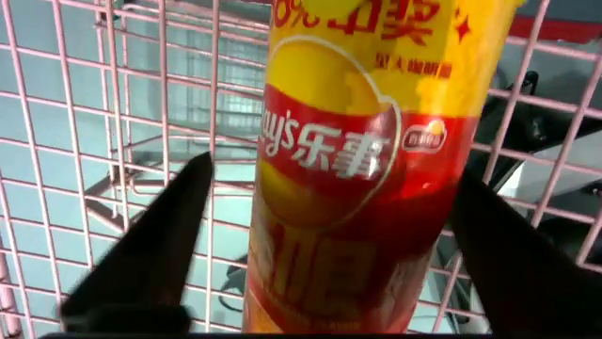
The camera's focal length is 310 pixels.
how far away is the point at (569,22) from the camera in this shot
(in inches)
19.7 in.

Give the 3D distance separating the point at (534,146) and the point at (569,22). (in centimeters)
20.9 cm.

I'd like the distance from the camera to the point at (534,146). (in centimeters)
51.8 cm.

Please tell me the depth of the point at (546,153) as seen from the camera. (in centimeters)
49.8 cm.

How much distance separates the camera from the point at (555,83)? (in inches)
24.7 in.

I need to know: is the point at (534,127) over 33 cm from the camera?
Yes.

